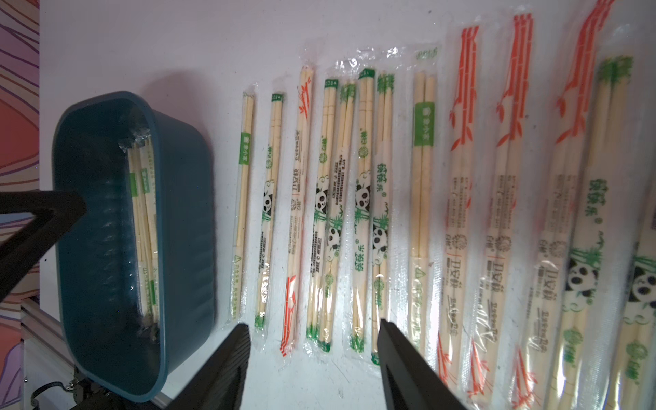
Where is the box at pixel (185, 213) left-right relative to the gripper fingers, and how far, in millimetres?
left 117
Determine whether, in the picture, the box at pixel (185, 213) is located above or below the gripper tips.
above
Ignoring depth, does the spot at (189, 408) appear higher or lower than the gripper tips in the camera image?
lower
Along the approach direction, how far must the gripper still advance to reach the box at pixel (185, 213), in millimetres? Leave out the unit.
111
